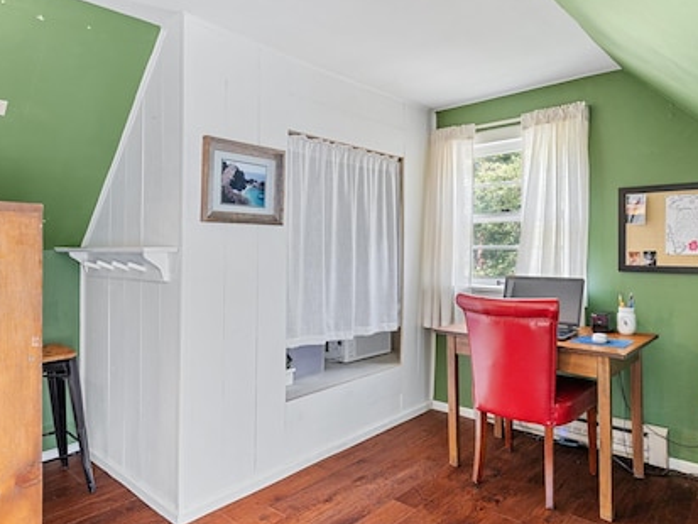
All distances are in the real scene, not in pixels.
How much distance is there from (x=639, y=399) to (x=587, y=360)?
54 cm

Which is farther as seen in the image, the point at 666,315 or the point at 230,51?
the point at 666,315

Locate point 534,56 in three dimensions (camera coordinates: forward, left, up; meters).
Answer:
(2.77, -1.07, 1.18)

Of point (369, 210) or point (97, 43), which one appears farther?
point (369, 210)

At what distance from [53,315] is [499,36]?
3.07 meters

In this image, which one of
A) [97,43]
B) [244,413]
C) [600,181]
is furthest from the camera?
[600,181]

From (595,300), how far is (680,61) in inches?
72.4

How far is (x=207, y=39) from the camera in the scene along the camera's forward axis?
7.67ft

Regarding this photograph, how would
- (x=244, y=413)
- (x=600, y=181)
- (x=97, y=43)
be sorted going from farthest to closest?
1. (x=600, y=181)
2. (x=244, y=413)
3. (x=97, y=43)

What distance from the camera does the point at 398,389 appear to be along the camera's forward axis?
365 centimetres

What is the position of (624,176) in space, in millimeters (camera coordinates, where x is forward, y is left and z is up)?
(3049, -1715, 537)

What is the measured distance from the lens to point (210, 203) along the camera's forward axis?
2.37 m

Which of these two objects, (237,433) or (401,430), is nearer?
(237,433)

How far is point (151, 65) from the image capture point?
243 centimetres

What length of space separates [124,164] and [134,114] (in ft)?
0.98

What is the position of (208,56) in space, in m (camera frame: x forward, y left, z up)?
(2.35, 0.69, 1.02)

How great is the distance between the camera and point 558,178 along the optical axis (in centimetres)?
318

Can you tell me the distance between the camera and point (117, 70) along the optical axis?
2.36m

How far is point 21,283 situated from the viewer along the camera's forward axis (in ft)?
3.90

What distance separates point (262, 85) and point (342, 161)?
78 centimetres

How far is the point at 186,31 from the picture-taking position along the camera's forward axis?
2.25 metres

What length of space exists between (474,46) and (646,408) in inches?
93.3

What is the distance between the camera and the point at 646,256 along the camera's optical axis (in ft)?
9.77
